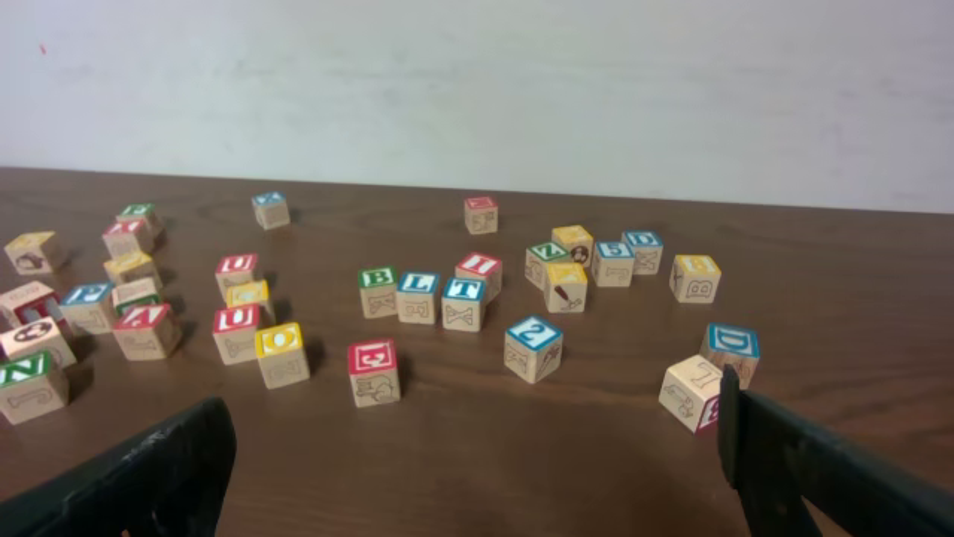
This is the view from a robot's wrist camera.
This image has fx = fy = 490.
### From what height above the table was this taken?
Approximately 0.244 metres

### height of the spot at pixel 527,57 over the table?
Approximately 0.161 metres

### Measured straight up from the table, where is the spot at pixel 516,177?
Approximately 0.020 metres

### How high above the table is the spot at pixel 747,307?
Approximately 0.000 metres

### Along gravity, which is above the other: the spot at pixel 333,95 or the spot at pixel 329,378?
The spot at pixel 333,95

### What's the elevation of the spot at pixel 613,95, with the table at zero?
Approximately 0.123 metres

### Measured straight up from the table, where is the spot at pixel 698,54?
Approximately 0.168 metres

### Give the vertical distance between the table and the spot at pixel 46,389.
Approximately 0.019 metres

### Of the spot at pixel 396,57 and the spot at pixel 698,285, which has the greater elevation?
The spot at pixel 396,57

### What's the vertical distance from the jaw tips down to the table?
Approximately 0.165 metres

